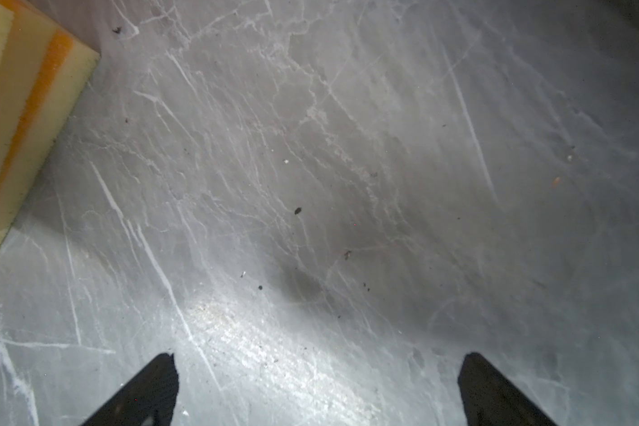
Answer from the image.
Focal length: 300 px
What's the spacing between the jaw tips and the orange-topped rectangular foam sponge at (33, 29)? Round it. 17 centimeters
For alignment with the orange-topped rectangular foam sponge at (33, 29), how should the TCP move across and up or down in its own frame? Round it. 12 centimeters to the left, 9 centimeters up
